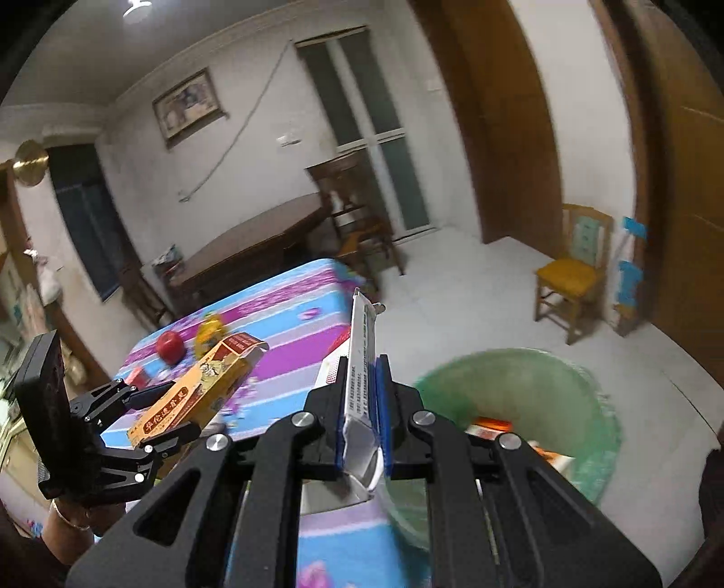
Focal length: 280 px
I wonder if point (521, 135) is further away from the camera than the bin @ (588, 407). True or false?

true

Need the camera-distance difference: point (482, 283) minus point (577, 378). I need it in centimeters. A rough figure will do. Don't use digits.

one hundred thirty-five centimetres

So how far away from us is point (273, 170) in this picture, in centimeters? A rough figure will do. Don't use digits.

two hundred one centimetres

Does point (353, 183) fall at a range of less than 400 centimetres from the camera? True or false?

true

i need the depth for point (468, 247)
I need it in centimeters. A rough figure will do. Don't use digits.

two hundred centimetres

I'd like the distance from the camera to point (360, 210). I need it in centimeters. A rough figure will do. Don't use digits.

two hundred twenty-two centimetres

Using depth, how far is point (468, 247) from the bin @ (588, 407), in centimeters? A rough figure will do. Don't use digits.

one hundred ninety-six centimetres

